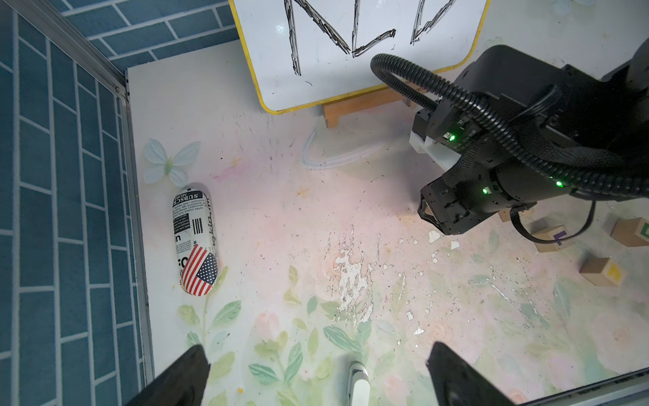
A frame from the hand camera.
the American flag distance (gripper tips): 12.1 inches.
